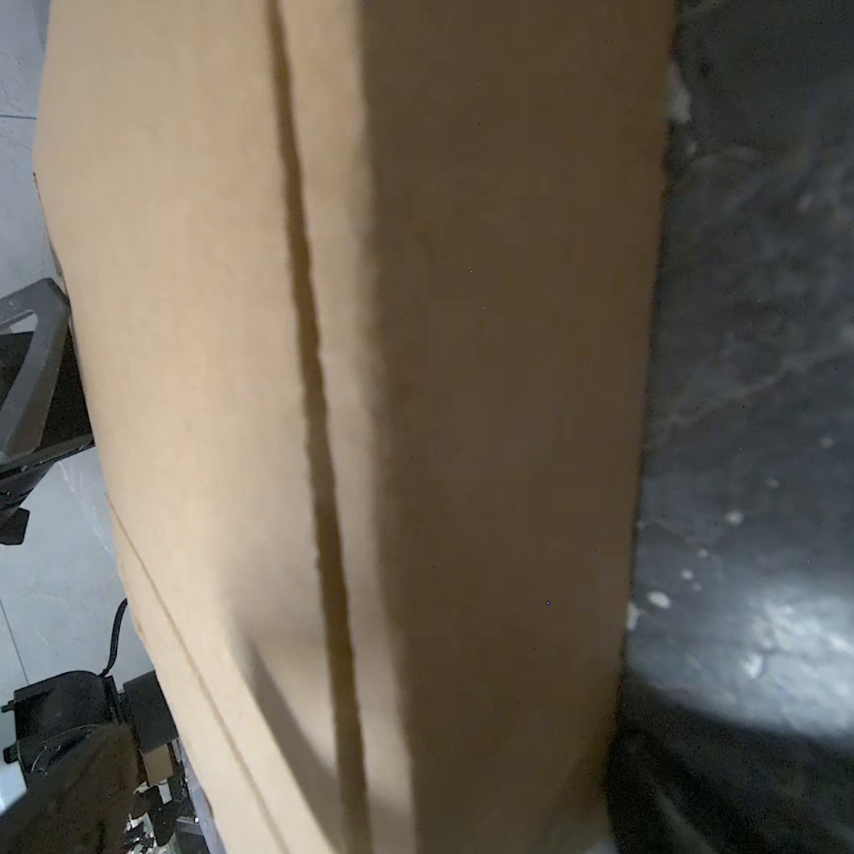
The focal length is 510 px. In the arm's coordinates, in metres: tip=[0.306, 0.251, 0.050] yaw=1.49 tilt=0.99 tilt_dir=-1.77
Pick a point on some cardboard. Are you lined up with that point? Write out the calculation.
Cardboard: pixel (350, 195)
Where the gripper would land if it went straight down: (514, 662)
Gap right in the picture ≈ 0.015 m, after correcting for the viewing angle (in raw pixels, the point is left of the landing spot)
Gap up in the picture ≈ 0.085 m
Picture right, in the arm's axes = (cos(yaw), sin(yaw)) = (cos(1.49), sin(1.49)) = (0.081, 0.997)
Picture up, in the arm's axes = (-sin(yaw), cos(yaw)) = (-0.997, 0.081)
Move = gap right × picture right + gap up × picture up = 0.015 × (0.081, 0.997) + 0.085 × (-0.997, 0.081) = (-0.084, 0.022) m
New position = tip + move = (0.306, 0.251) + (-0.084, 0.022) = (0.222, 0.273) m
Length of the move = √((-0.084)² + 0.022²) = 0.087 m
Lined up (within 0.02 m)? 0.087 ≥ 0.02, so no
